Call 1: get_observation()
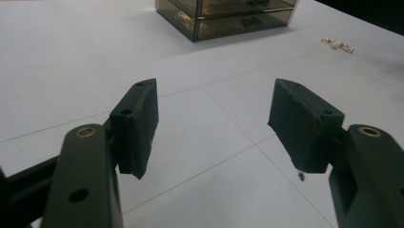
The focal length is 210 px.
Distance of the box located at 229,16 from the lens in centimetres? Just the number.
31.3
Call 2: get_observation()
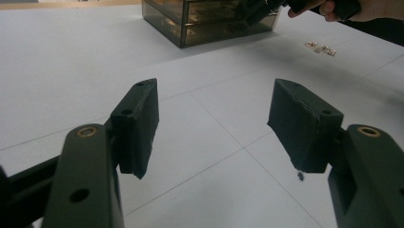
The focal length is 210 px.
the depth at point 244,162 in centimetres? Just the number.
17.7
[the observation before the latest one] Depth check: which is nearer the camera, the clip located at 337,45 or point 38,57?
point 38,57
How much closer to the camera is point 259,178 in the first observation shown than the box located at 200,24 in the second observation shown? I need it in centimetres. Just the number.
14.5
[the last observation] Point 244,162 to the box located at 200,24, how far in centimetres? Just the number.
22.0
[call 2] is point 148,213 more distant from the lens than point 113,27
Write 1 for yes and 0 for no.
0
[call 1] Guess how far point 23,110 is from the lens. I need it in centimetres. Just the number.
17.3
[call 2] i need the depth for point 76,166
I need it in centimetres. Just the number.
5.9
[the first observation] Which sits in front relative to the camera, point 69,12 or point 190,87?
point 190,87
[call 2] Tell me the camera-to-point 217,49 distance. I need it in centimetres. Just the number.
32.8
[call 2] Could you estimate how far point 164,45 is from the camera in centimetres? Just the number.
31.4
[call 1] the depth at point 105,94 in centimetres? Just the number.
20.2
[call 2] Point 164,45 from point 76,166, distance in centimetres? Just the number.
28.2
